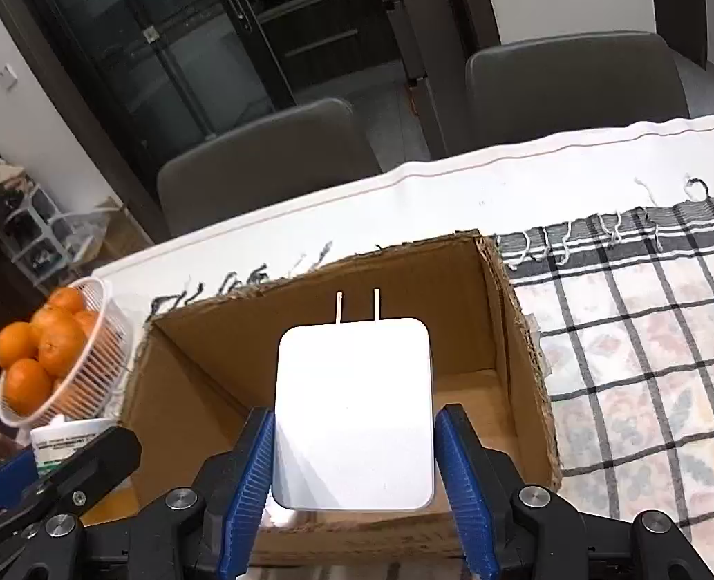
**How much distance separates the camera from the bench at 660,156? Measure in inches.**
Relative to the camera, the bench at 660,156 sits at a depth of 17.0 in.

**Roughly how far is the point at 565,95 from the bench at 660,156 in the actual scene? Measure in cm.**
Between the point at 565,95 and the bench at 660,156, the distance is 17.5 cm.

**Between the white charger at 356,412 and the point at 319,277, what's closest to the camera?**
Between the white charger at 356,412 and the point at 319,277, the one that comes first in depth is the white charger at 356,412.

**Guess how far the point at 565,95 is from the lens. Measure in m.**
The estimated depth of the point at 565,95 from the camera is 0.533 m.

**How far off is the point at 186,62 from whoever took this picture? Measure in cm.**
In camera coordinates, the point at 186,62 has a depth of 129.9 cm.

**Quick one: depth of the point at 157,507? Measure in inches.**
Looking through the camera, the point at 157,507 is about 2.8 in away.

